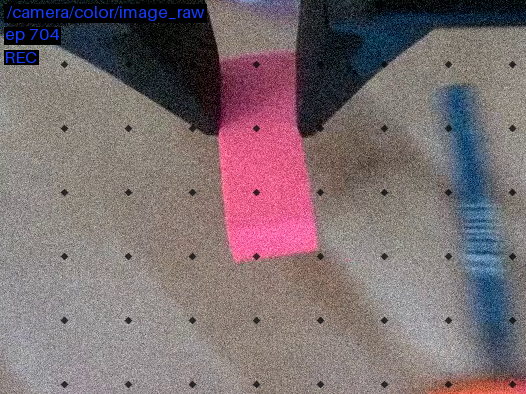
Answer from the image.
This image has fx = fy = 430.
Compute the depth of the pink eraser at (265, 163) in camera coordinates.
~9.7 cm

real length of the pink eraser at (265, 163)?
~4.9 cm

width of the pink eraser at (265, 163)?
~1.9 cm

